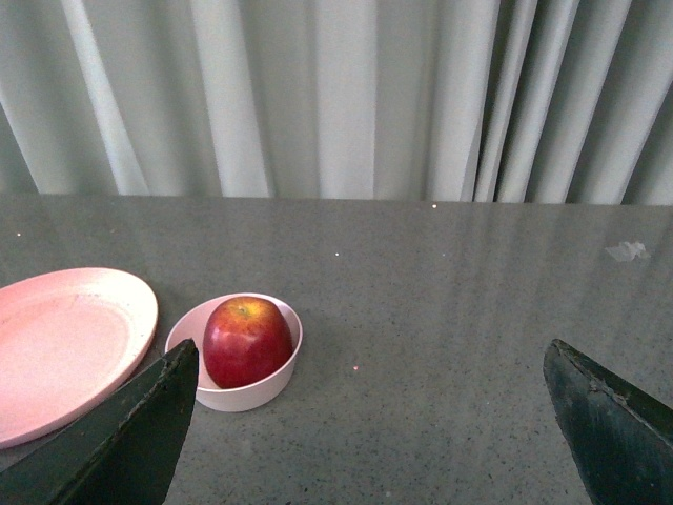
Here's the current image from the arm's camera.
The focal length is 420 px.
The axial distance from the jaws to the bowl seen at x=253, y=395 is 17.0 cm.
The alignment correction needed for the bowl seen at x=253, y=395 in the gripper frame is 7.8 cm left and 20.6 cm down.
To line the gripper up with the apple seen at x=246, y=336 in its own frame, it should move 8.4 cm left and 16.1 cm down.
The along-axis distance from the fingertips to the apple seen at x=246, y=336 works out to 19.3 cm.
